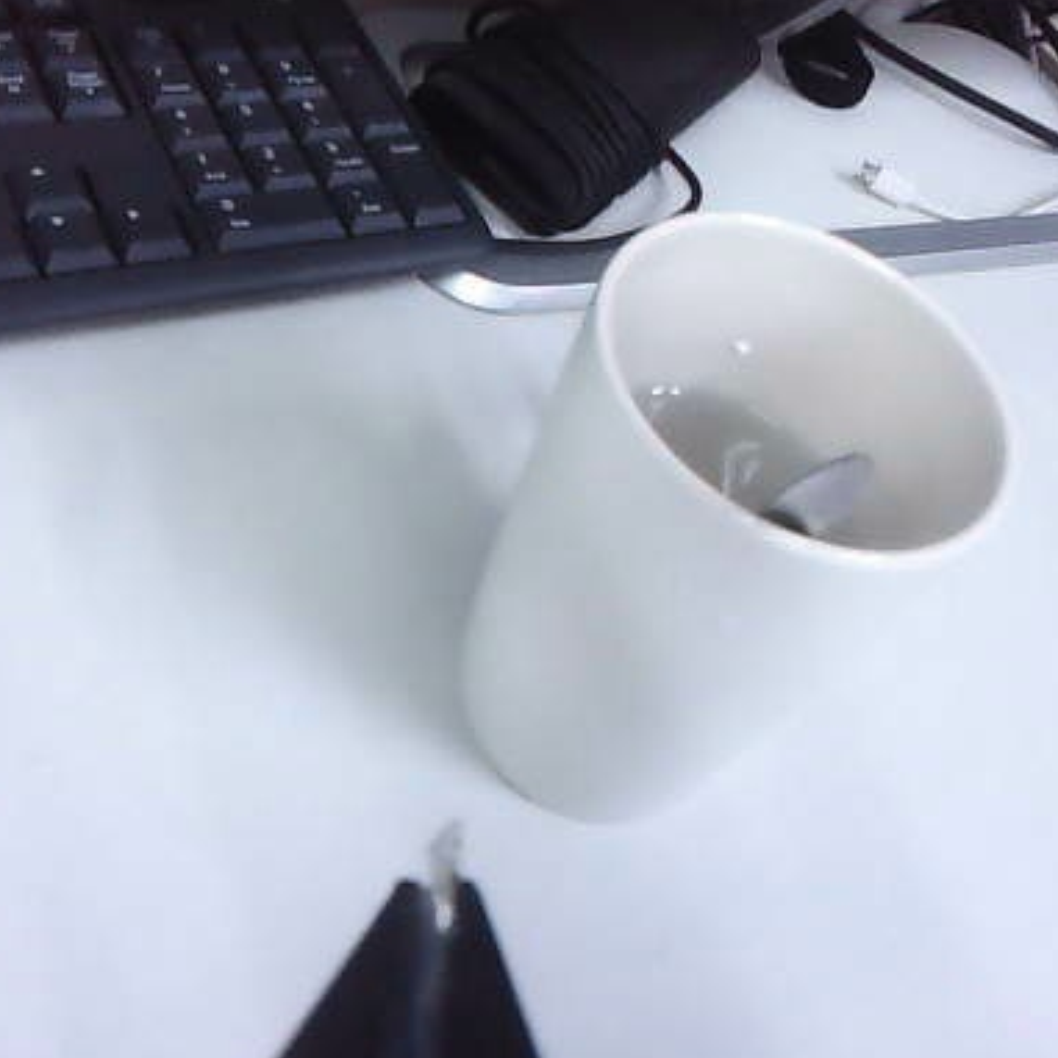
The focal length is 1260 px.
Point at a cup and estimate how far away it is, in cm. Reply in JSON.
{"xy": [648, 623], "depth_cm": 22.0}
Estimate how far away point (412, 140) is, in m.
0.38
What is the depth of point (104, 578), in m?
0.29
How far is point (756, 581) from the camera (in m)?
0.20
